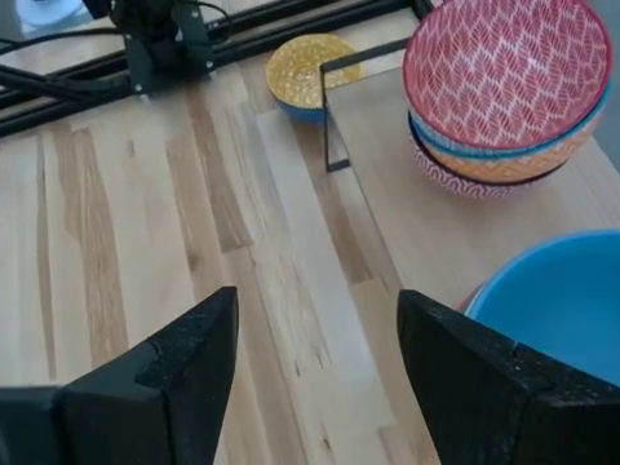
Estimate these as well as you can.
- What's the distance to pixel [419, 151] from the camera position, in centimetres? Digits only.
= 32.7
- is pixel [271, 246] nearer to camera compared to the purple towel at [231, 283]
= not in the image
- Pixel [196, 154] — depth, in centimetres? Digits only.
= 57.6
